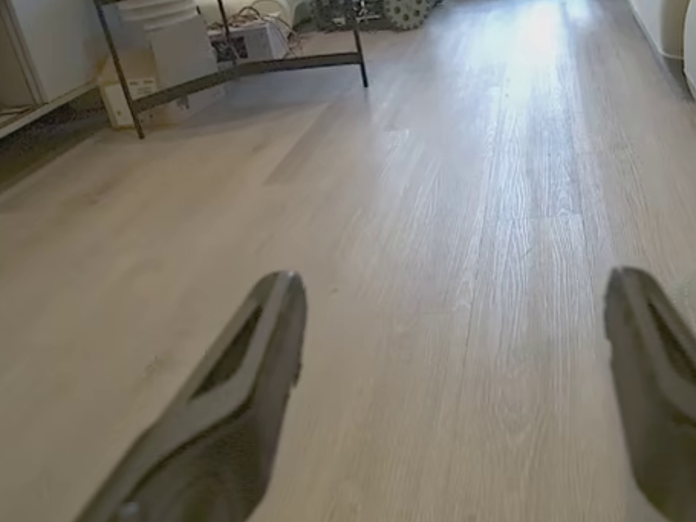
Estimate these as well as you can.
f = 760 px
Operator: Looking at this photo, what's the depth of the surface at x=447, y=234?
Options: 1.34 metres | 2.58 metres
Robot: 1.34 metres
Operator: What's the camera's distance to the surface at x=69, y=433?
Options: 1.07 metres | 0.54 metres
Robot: 1.07 metres
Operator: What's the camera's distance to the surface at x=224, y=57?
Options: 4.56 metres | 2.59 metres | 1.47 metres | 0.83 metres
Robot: 2.59 metres
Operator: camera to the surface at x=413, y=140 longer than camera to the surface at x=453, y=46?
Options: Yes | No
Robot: No
